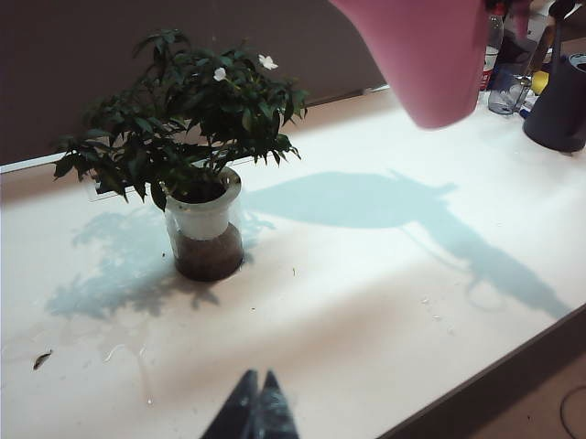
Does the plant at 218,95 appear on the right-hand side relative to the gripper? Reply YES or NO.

NO

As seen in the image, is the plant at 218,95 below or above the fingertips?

above

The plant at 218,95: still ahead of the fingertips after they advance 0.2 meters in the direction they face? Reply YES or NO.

YES

